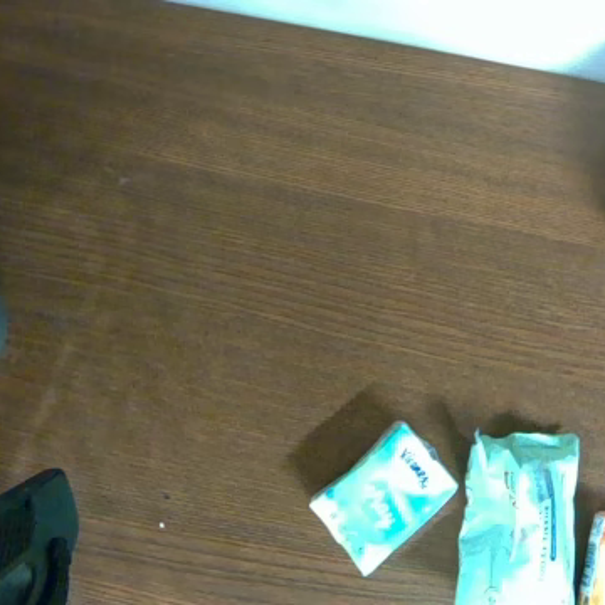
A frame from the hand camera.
Question: Depth of the packet seen at [378, 503] from the viewer? Round it.
Answer: 32 centimeters.

Question: Would you say the packet seen at [378, 503] is wider than 2.7 centimeters?
Answer: Yes.

Question: Sanity check: how long is the packet seen at [378, 503] really? Round it.
Answer: 8 centimeters.

